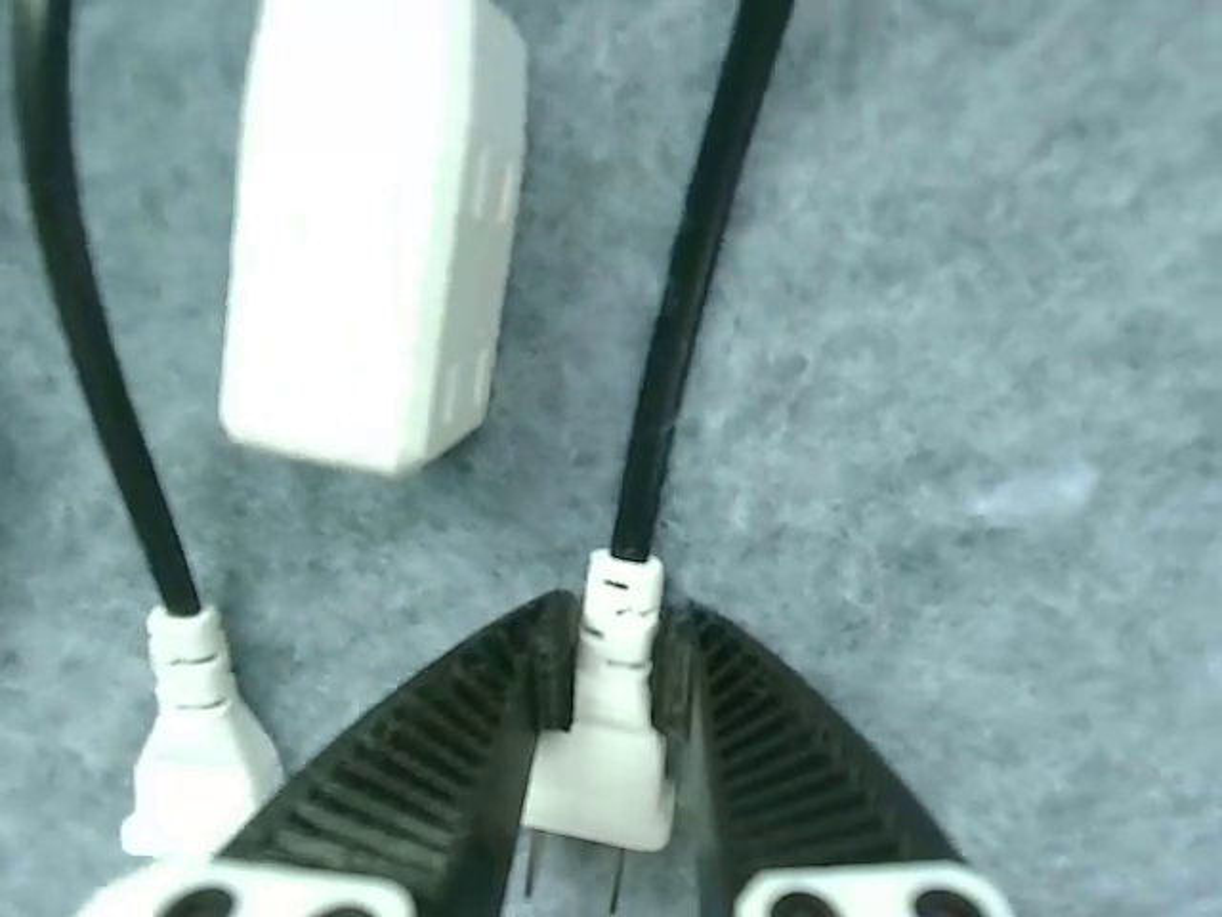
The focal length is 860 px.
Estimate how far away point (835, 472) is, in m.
0.110
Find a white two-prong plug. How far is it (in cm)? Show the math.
Position in the image: (600, 788)
Edges: (593, 840), (652, 558)
Apparent size = sqrt((652 - 593)^2 + (840 - 558)^2) = 288 px
Real size ≈ 4.1 cm
Depth = focal length * real size / apparent size = 860 * 4.1 / 288 = 12.2 cm
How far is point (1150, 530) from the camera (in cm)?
10.8
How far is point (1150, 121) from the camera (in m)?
0.093
